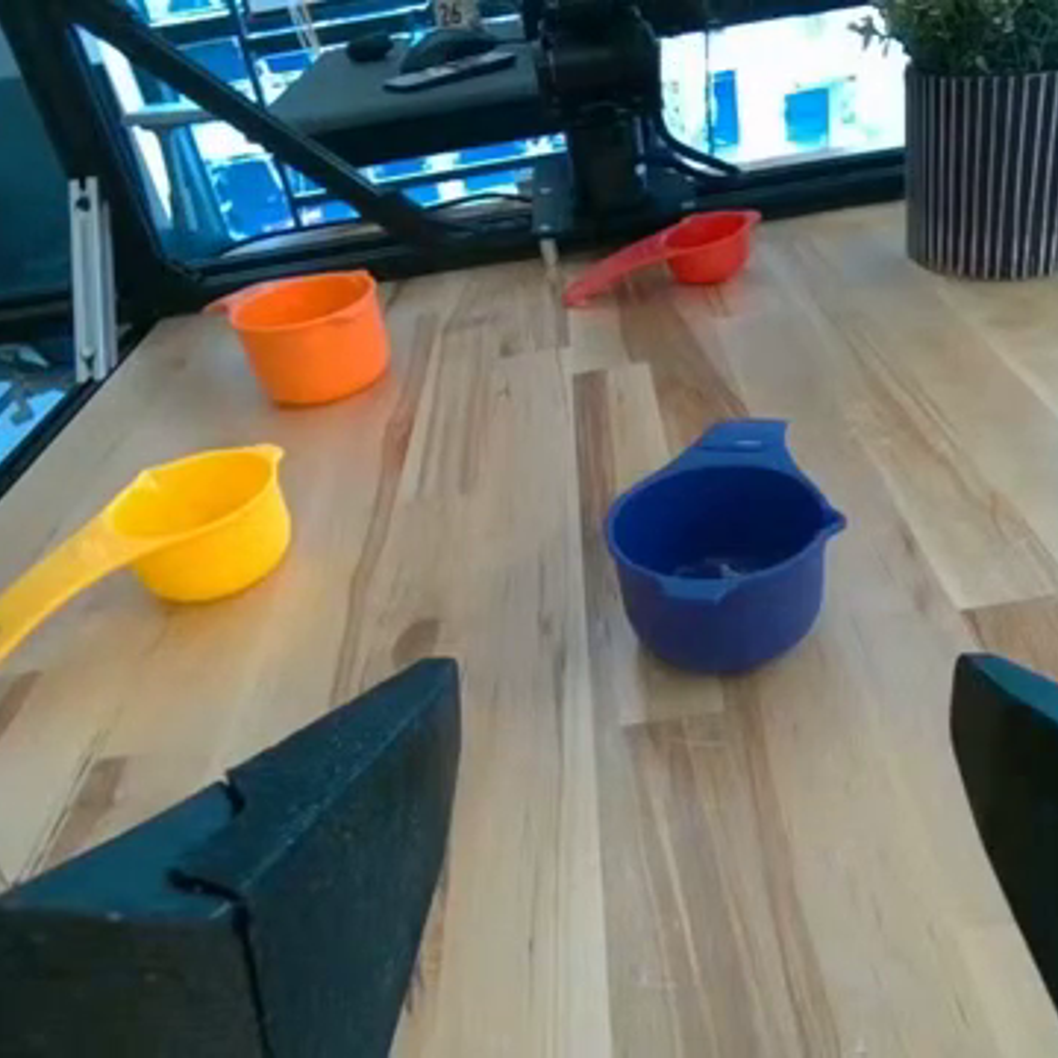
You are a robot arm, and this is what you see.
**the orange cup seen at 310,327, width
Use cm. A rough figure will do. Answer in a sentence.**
I'd say 8 centimeters.

